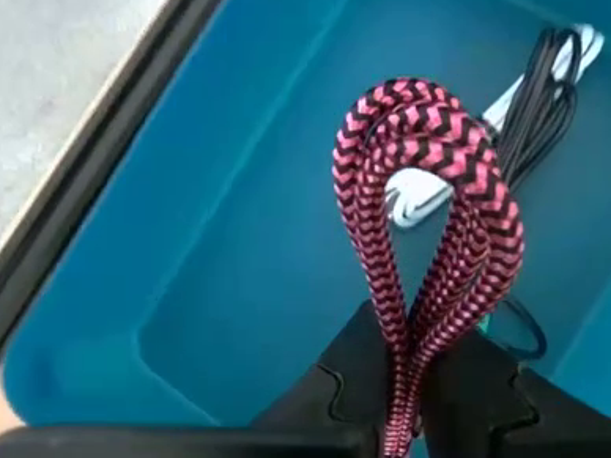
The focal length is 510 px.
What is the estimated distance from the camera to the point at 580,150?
211mm

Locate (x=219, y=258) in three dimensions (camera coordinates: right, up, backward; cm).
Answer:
(-4.0, -1.4, -24.1)

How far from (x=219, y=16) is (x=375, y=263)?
13.7 cm

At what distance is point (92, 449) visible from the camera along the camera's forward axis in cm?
3.6

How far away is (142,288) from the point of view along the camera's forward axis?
0.770 feet

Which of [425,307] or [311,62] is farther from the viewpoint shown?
[311,62]

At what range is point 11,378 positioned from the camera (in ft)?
0.606

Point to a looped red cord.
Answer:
[421,206]

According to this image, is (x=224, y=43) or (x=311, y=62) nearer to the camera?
(x=224, y=43)

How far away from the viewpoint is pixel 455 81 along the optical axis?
226 mm

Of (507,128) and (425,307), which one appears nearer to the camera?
(425,307)

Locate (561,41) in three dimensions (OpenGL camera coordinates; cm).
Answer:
(9.9, 7.3, -19.1)

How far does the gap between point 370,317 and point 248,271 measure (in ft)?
0.491

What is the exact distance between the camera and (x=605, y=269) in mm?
204

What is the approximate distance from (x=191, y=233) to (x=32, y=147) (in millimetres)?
1276

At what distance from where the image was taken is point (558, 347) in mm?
205

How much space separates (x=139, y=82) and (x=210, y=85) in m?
0.061

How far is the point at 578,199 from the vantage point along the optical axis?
20.9 centimetres
